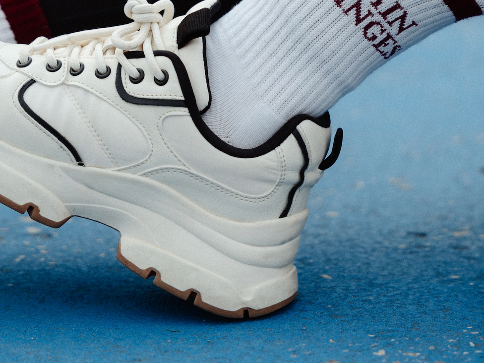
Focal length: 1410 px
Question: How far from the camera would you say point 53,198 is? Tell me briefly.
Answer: The distance from the camera to point 53,198 is 74.0 centimetres.

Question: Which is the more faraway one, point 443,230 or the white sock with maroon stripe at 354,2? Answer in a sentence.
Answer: For point 443,230 versus the white sock with maroon stripe at 354,2, the deeper object is point 443,230.

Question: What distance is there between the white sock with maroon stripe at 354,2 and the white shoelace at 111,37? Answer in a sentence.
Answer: A straight line from the white sock with maroon stripe at 354,2 to the white shoelace at 111,37 would be 13.3 centimetres long.

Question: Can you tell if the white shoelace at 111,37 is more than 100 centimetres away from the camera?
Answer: nope

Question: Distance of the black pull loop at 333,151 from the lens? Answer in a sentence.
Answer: Along the camera's viewing axis, the black pull loop at 333,151 is 74.3 centimetres out.

